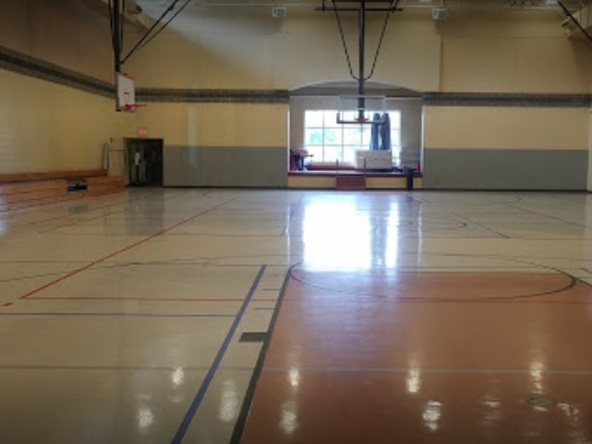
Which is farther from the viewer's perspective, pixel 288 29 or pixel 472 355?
pixel 288 29

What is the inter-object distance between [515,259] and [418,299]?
101 inches

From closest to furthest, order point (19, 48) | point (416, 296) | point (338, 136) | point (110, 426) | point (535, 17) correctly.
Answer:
point (110, 426), point (416, 296), point (19, 48), point (535, 17), point (338, 136)

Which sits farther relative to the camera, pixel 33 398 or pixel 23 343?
pixel 23 343

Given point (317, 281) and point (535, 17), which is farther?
point (535, 17)

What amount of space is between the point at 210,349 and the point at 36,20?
1451cm

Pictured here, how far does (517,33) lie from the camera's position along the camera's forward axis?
843 inches

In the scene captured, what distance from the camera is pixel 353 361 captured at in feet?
11.3

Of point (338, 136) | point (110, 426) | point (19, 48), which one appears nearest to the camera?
point (110, 426)

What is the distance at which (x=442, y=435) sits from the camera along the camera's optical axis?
2495mm

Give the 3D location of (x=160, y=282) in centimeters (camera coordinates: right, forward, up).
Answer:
(-123, 575, -55)

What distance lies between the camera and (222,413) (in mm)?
2734

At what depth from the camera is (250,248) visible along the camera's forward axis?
780cm

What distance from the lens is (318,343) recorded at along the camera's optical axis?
12.4 feet

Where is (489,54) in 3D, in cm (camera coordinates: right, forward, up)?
(682, 2156, 588)

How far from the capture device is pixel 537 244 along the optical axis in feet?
27.1

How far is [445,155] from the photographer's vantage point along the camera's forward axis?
22272 millimetres

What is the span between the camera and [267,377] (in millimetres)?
3191

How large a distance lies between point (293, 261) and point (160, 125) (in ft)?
55.4

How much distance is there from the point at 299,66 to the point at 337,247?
15147 millimetres

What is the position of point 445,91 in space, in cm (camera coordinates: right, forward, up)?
(530, 2187, 463)

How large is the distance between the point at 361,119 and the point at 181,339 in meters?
17.7

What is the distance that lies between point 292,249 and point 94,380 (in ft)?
15.2
